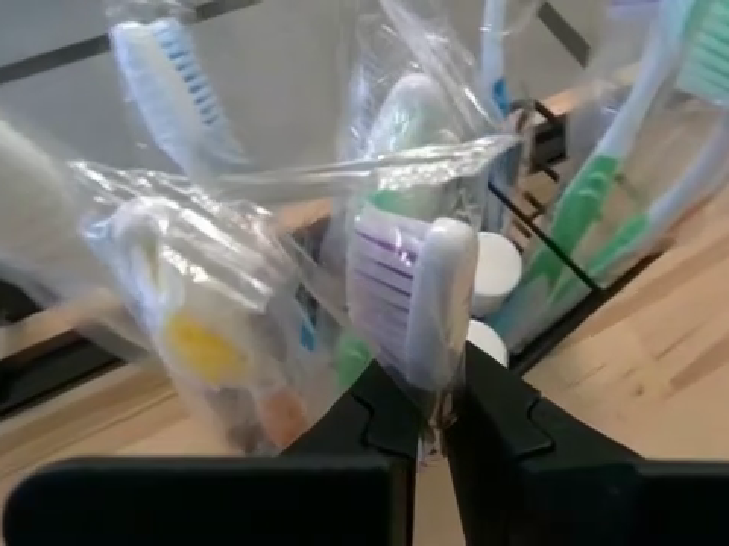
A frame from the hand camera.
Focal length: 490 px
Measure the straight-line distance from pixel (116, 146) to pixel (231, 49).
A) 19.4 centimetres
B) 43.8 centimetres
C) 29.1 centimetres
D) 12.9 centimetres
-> B)
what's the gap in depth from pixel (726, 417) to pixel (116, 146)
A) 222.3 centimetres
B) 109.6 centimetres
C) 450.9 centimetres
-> B)
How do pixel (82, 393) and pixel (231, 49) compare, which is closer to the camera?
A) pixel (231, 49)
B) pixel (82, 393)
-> B)
